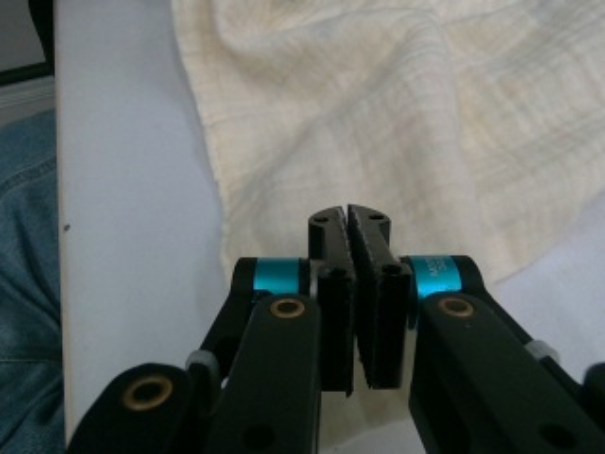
Between the spot at 416,195 and the spot at 4,27, the one closer to the camera is the spot at 416,195.
The estimated depth of the spot at 59,394 from the camera is 24 cm.
The spot at 4,27 lies at a distance from the spot at 104,250 of about 174 cm.
The z-distance from the camera to the spot at 2,373 is 23 cm.
The spot at 441,114 appears at a camera distance of 15 cm.
The camera is separated from the spot at 104,250 by 16 cm.
